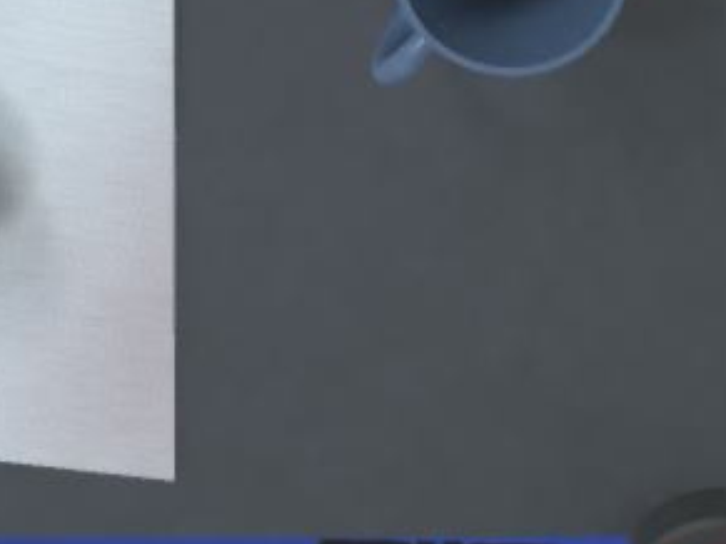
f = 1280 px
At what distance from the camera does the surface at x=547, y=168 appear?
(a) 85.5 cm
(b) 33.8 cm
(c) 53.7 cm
(c)
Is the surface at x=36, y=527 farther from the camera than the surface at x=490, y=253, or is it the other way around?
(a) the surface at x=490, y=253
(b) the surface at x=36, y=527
(b)
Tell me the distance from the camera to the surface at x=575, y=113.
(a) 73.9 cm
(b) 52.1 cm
(b)
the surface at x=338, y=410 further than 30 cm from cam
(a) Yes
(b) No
(a)
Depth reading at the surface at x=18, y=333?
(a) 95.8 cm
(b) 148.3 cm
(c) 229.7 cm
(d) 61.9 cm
(d)
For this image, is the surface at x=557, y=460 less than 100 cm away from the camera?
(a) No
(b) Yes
(b)
